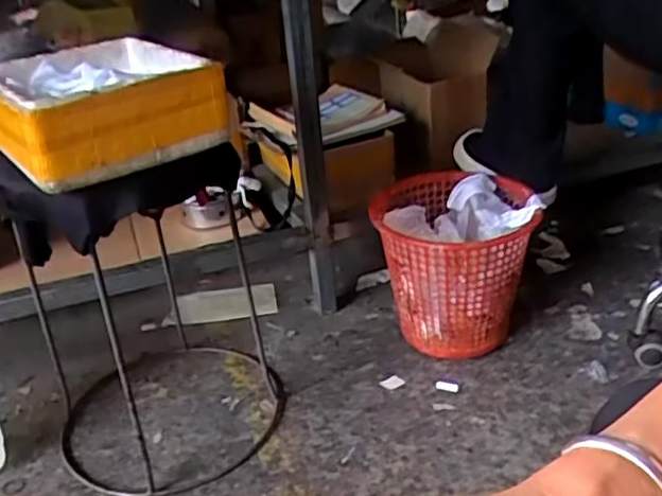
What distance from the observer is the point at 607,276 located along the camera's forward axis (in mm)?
1313

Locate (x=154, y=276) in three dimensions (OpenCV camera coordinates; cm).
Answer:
(-29.6, 4.7, 113.0)

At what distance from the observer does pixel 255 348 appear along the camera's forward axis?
48.14 inches

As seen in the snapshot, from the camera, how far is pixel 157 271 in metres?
1.130

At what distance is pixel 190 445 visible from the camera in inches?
40.21

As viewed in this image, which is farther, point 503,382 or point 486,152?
point 486,152

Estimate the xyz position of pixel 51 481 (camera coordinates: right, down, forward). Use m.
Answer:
(-0.403, 0.338, 0.974)

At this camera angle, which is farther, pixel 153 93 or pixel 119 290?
pixel 119 290

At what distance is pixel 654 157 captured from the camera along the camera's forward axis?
58.96 inches

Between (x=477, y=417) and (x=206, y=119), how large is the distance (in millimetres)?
602

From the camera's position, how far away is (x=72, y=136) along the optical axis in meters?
0.660

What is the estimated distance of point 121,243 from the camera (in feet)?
3.662

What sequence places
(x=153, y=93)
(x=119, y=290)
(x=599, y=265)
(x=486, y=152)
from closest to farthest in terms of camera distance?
(x=153, y=93)
(x=119, y=290)
(x=486, y=152)
(x=599, y=265)

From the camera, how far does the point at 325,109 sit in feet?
4.417

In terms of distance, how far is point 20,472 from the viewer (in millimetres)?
988

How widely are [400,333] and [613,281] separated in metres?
0.432

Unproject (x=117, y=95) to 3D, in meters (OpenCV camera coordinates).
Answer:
(-0.206, -0.147, 0.652)

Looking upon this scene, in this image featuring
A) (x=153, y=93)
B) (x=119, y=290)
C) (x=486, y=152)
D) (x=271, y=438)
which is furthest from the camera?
(x=486, y=152)

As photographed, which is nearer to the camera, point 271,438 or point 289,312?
point 271,438

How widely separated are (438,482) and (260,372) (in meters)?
0.374

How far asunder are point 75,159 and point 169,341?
626 millimetres

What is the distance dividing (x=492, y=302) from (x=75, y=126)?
68.0 centimetres

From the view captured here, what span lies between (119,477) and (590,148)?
1.181 meters
